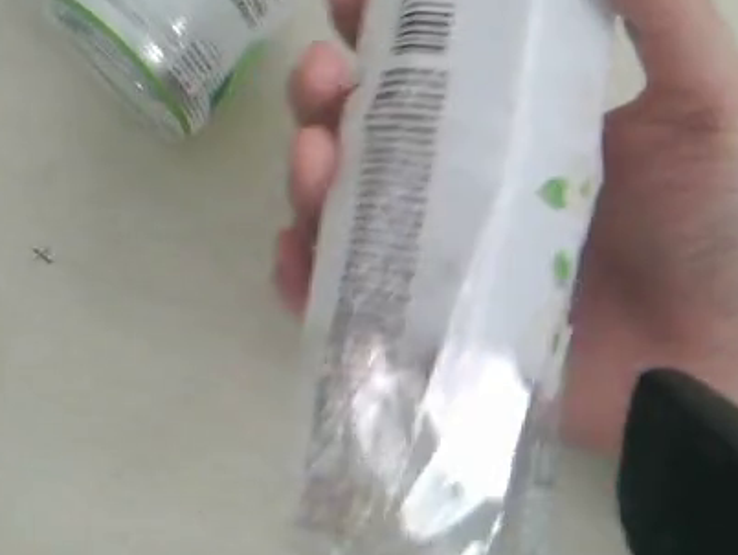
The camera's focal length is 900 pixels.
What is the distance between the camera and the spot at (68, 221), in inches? ~13.5 inches
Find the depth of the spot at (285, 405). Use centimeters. ~32.2 centimeters
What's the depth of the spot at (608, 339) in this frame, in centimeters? ~22.8 centimeters
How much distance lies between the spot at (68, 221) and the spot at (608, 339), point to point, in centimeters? ~21.1 centimeters
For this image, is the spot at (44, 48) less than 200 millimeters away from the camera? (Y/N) N
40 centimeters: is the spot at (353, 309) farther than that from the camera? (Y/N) N
